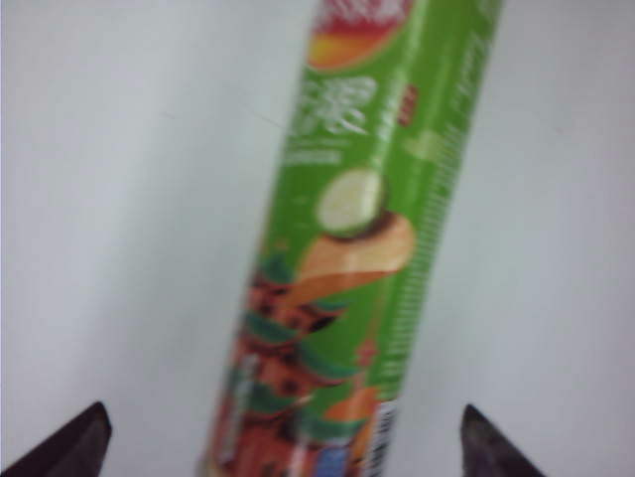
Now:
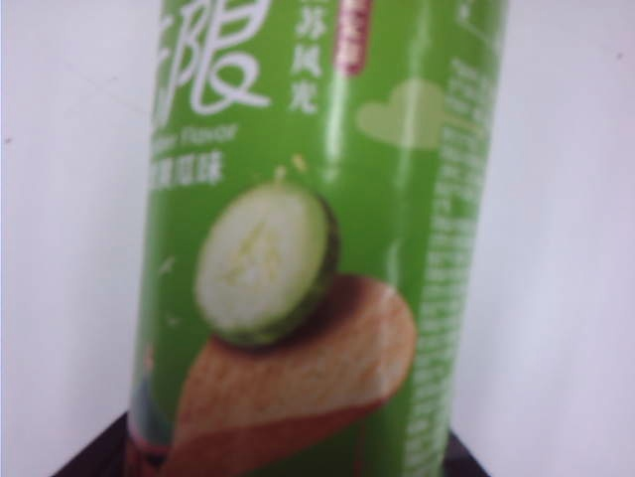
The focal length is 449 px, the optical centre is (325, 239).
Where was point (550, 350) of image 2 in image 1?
[490, 317]
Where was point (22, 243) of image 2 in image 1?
[158, 184]
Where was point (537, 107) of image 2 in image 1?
[502, 156]
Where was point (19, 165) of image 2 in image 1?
[168, 134]
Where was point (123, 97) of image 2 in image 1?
[243, 105]
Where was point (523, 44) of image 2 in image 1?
[498, 115]
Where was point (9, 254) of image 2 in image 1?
[148, 190]
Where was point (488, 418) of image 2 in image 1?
[442, 358]
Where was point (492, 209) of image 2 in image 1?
[465, 216]
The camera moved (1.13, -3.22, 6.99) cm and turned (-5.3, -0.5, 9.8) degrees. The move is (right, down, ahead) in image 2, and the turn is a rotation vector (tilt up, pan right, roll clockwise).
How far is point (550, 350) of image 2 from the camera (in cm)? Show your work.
In image 1: (490, 317)
Lens distortion: small
Without the rotation = (490, 317) rotated by (5.3, 0.5, -9.8) degrees = (500, 246)
Parallax in y = 246 - 350 = -104 px
Pixels from centre = 246 - 239 = 7 px
Depth = (focal length * move down - pixels from centre * move ahead) / parallax = (449 * (-3.22) - 7 * 6.99) / (-104) = (-1445.78 - 48.93) / (-104) = -1494.71 / (-104) = 14.4 cm
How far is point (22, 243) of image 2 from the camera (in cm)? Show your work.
In image 1: (158, 184)
Lens distortion: small
Without the rotation = (158, 184) rotated by (5.3, 0.5, -9.8) degrees = (150, 171)
Parallax in x = 150 - 22 = 128 px
Pixels from centre = 150 - 325 = -175 px
Depth = (focal length * move right - pixels from centre * move ahead) / parallax = (449 * 1.13 - (-175) * 6.99) / 128 = (507.37 - (-1223.25)) / 128 = 1730.62 / 128 = 13.5 cm
